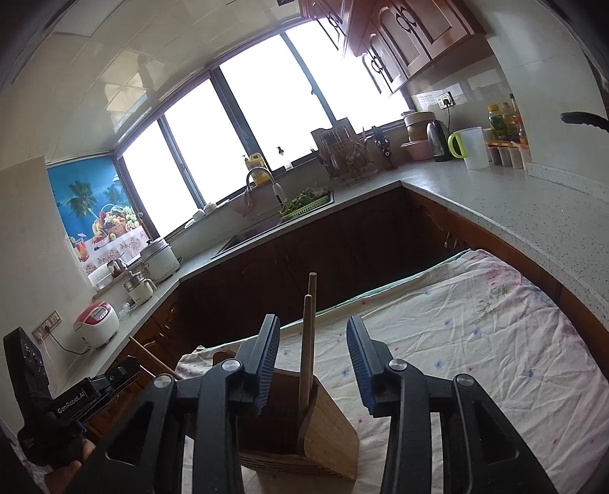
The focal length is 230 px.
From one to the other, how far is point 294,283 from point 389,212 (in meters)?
0.639

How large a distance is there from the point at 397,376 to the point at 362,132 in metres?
1.548

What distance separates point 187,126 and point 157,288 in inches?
55.90

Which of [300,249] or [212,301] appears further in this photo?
[212,301]

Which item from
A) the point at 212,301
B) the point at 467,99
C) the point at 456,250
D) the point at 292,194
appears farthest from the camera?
the point at 292,194

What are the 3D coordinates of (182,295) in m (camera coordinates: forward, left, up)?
(1.349, 0.820, -0.224)

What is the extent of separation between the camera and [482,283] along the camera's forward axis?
0.324m

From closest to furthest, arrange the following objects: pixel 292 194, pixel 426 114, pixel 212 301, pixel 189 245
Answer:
pixel 426 114, pixel 212 301, pixel 292 194, pixel 189 245

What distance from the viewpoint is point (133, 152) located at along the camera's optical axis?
67.04 inches

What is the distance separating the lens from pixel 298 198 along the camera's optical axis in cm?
130.7

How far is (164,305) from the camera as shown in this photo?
3.861 feet

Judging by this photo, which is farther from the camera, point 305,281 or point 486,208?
point 305,281

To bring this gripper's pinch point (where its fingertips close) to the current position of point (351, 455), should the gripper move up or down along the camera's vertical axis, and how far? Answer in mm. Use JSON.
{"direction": "down", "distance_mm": 170}

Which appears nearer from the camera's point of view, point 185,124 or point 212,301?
point 212,301

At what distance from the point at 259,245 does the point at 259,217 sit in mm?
545

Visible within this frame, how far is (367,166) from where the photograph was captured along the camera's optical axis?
1.362m

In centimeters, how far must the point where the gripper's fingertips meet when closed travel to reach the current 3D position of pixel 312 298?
1.6

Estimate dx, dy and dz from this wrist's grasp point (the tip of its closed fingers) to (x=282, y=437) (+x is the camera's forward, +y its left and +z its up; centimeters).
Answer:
(3.0, 2.5, -11.7)

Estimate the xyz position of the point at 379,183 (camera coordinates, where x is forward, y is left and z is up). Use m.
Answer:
(1.110, -0.356, 0.392)

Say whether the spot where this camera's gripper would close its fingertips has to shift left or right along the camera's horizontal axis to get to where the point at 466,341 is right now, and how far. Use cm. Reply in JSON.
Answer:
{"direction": "right", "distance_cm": 21.9}

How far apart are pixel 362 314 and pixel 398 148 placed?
1324 mm

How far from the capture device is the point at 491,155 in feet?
2.085

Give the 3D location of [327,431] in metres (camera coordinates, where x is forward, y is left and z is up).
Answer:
(0.157, -0.015, -0.143)

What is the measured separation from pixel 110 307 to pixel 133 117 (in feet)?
6.066

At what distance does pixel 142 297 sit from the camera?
1.237 m

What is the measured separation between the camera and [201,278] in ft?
4.398

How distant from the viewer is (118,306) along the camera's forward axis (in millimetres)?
1268
